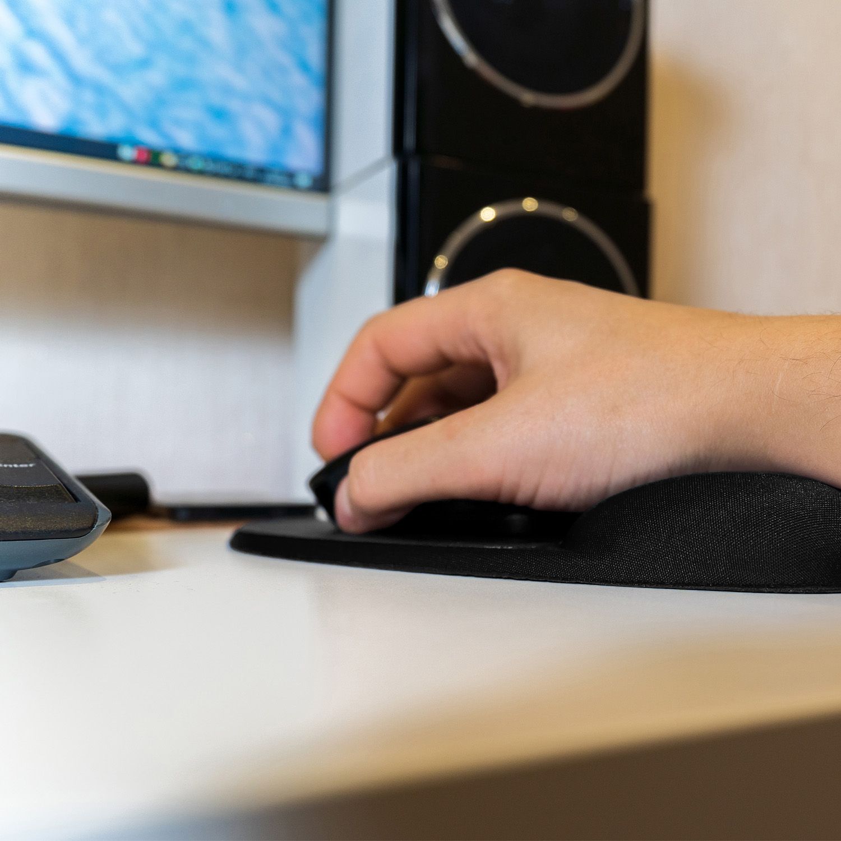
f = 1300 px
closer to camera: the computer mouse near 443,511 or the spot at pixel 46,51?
the computer mouse near 443,511
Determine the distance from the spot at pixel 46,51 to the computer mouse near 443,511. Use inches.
15.5 inches
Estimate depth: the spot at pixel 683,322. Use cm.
48.3 centimeters
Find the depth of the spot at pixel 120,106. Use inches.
29.4 inches
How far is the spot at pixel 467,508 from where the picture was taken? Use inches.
19.6 inches
